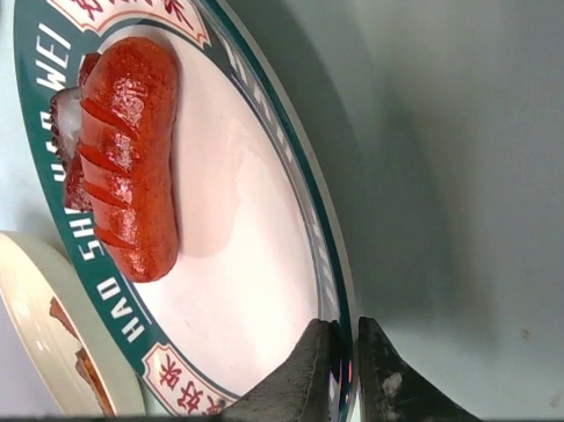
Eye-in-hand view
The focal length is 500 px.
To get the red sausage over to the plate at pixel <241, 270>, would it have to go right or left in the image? Right.
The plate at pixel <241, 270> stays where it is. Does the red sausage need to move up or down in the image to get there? Down.
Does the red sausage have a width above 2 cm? Yep.
